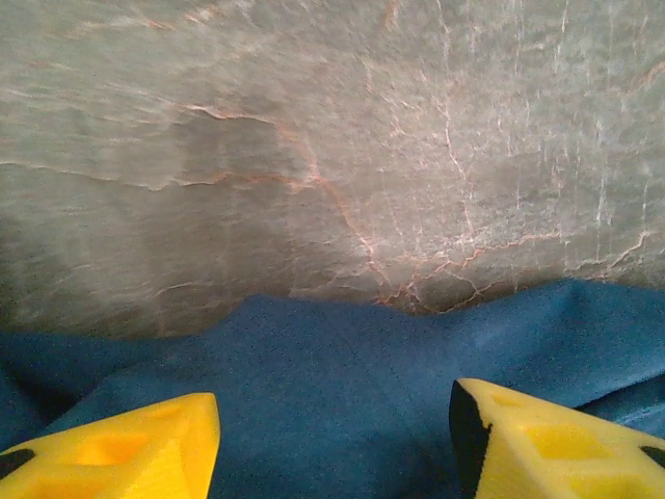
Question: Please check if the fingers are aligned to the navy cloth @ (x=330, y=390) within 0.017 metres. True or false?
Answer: False

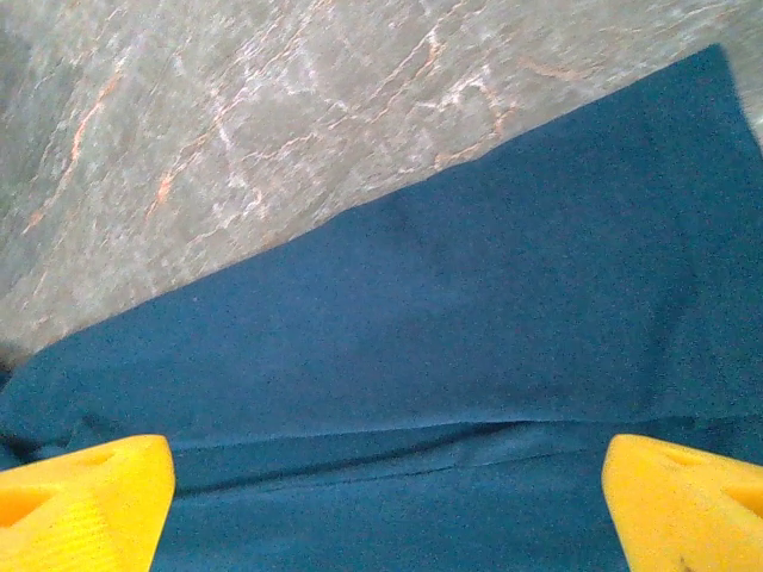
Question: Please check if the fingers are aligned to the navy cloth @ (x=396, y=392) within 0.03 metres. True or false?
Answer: False

